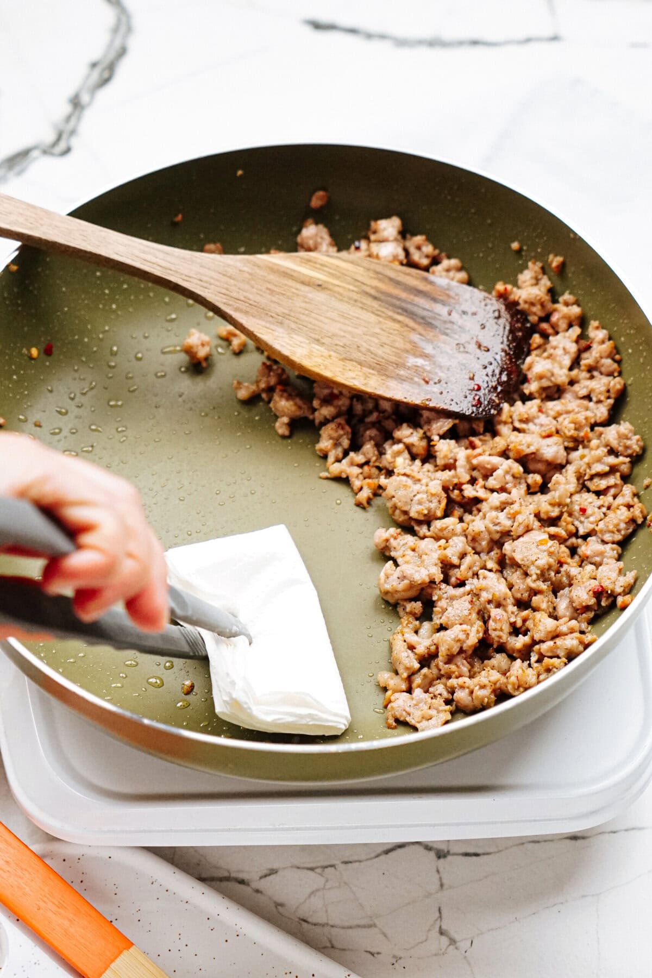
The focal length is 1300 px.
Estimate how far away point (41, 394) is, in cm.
54.3
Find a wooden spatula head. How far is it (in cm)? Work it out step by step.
Location: (381, 330)
Edge pixels: (208, 286), (519, 365)
Apparent size = sqrt((519 - 208)^2 + (365 - 286)^2) = 321 px
Actual size: about 13.0 cm
Depth = focal length * actual size / apparent size = 1300 * 13.0 / 321 = 52.6 cm
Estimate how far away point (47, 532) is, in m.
0.343
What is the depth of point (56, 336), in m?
0.548
